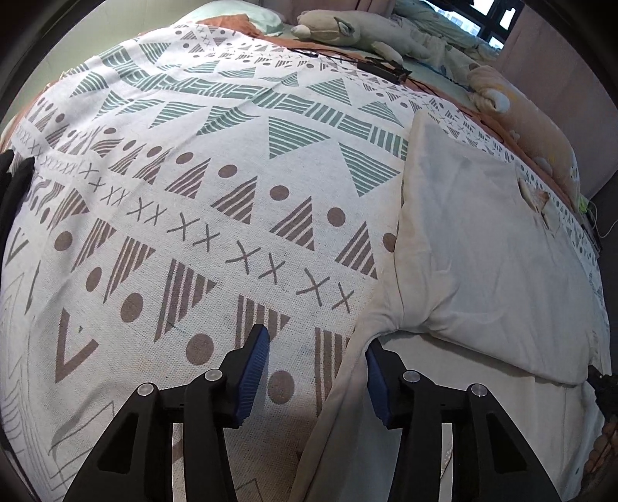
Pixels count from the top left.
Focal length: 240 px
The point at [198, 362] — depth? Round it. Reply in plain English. From the look of it, the point at [198, 362] is 10 centimetres from the camera.
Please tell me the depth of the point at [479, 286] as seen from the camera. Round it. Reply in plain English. The camera depth at the point at [479, 286] is 15 centimetres.
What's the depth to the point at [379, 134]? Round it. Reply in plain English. Seen from the camera, the point at [379, 134] lies at a depth of 24 centimetres.
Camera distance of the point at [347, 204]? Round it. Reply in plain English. The point at [347, 204] appears at a camera distance of 18 centimetres.
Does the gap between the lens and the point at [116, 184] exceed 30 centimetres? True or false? False
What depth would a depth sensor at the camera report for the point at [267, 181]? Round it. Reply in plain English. Measured from the camera, the point at [267, 181] is 17 centimetres away.
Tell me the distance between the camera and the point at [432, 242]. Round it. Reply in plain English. The picture puts the point at [432, 242] at a depth of 15 centimetres.
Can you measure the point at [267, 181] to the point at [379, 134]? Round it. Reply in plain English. Measured point to point, the point at [267, 181] and the point at [379, 134] are 17 centimetres apart.
